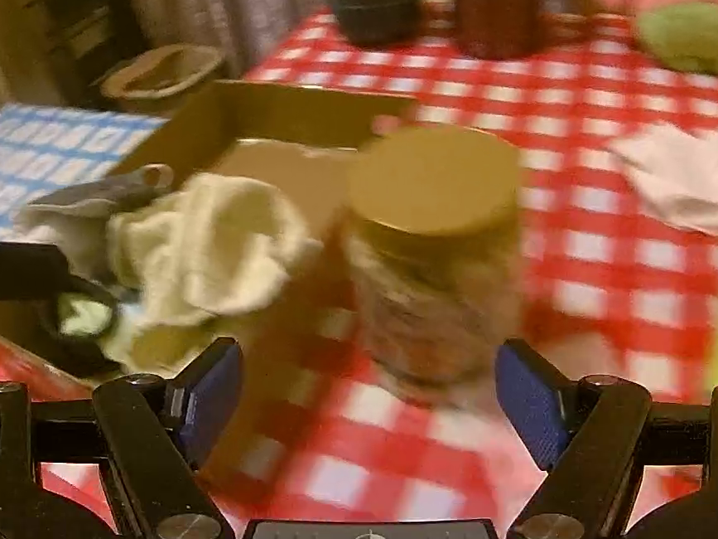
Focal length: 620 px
Of the gold-lidded nut jar and the white cloth near (695, 184), the one with the larger depth is the white cloth.
The length of the gold-lidded nut jar is about 15 centimetres.
Side to side, the width of the gold-lidded nut jar is about 8 centimetres.
